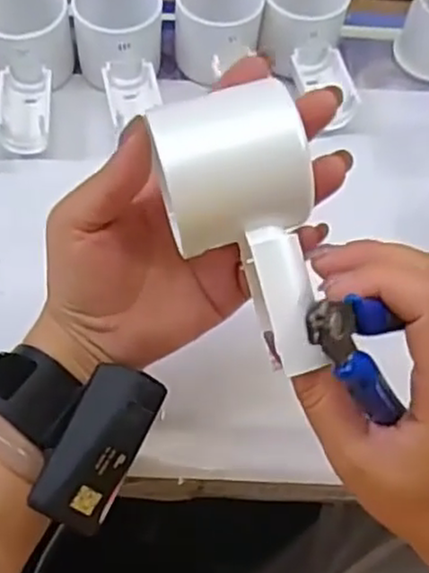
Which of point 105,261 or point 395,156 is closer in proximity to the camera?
point 105,261

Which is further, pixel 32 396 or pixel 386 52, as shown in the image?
pixel 386 52

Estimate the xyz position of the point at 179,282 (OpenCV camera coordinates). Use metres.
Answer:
(-0.017, -0.002, 0.328)

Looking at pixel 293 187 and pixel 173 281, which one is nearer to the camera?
pixel 293 187

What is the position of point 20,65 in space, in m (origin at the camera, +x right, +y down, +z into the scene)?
(-0.132, -0.148, 0.476)

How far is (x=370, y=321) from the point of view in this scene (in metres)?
0.24

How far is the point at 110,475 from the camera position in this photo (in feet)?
0.94

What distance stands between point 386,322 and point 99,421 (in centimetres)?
12.3

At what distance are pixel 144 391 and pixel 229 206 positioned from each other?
0.09 metres

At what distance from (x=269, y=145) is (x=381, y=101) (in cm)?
29.2

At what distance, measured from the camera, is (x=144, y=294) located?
32.5cm

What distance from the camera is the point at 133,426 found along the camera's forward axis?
0.955ft

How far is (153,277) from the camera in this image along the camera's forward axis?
32.5 cm

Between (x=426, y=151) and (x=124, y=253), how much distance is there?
264mm

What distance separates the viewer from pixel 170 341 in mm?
333

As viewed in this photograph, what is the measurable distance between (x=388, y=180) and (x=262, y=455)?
0.715ft

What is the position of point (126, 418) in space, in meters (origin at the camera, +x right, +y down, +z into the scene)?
(-0.038, 0.056, 0.289)

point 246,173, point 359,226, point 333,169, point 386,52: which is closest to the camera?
point 246,173

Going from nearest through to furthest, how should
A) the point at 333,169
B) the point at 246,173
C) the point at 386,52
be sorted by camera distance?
the point at 246,173 < the point at 333,169 < the point at 386,52

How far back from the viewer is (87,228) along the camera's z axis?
1.004 ft

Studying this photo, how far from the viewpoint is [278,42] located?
19.46 inches

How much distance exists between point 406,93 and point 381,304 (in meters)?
0.32

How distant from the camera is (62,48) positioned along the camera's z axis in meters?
0.49
